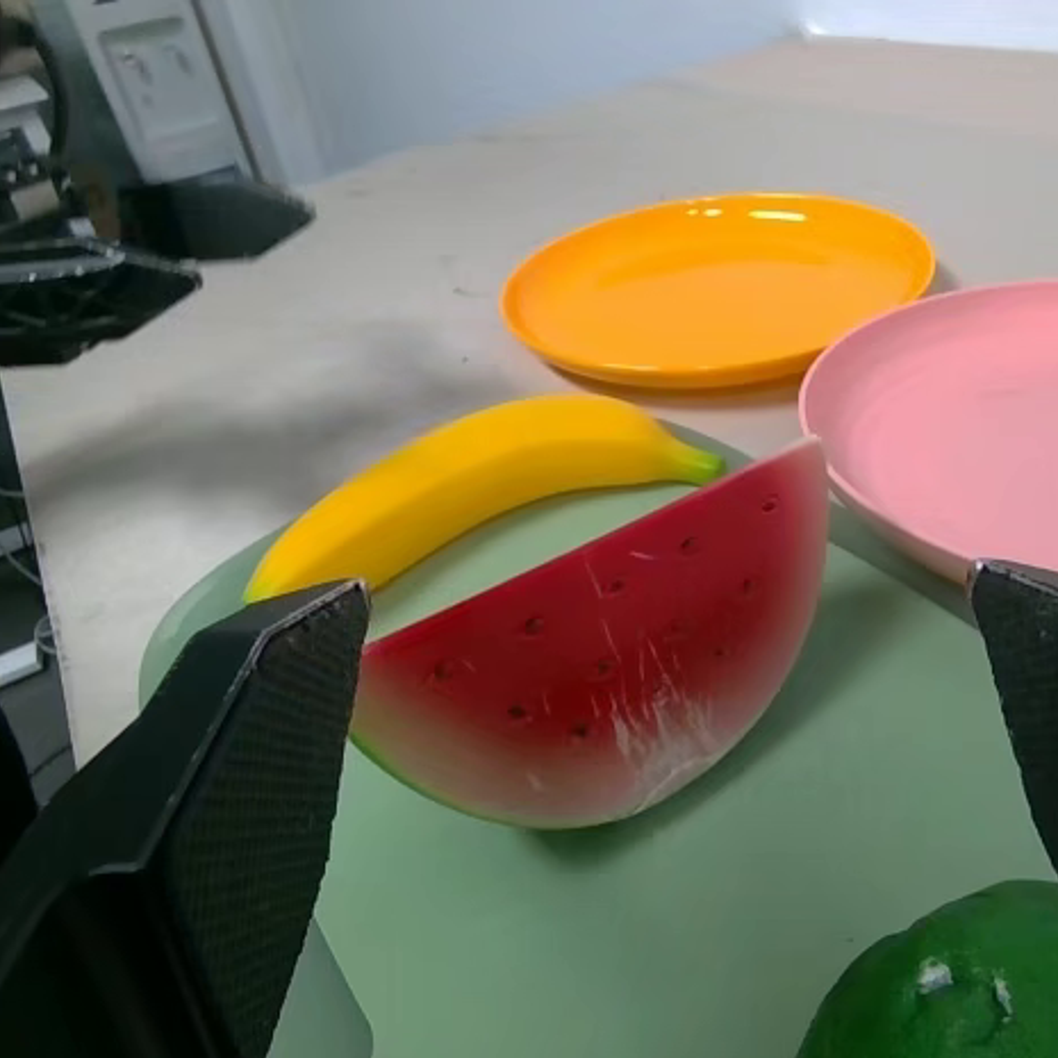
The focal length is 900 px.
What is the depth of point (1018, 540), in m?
0.25
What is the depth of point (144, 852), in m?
0.06
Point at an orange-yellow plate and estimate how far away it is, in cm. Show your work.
Position in the image: (706, 290)
Edges: (503, 313), (933, 270)
Size in the image = sqrt((933 - 503)^2 + (313 - 270)^2) = 432 px
Real size: about 19.1 cm
Depth = focal length * real size / size in the image = 900 * 19.1 / 432 = 39.8 cm
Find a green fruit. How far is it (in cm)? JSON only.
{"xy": [990, 999], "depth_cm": 12.1}
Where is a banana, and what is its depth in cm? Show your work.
Position in the image: (519, 453)
Edges: (268, 550), (658, 426)
Size in the image = sqrt((658 - 268)^2 + (550 - 426)^2) = 409 px
Real size: about 13.4 cm
Depth = focal length * real size / size in the image = 900 * 13.4 / 409 = 29.5 cm
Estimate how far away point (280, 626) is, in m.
0.08
